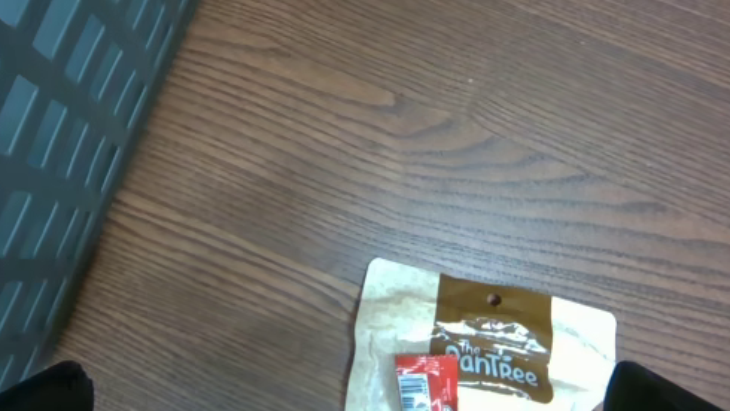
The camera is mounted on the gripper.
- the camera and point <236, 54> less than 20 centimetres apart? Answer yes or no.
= No
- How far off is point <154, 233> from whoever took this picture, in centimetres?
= 28.8
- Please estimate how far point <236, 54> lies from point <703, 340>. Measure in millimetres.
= 345
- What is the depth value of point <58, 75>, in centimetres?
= 18.0
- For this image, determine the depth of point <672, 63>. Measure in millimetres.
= 334
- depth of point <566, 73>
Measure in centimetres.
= 32.6
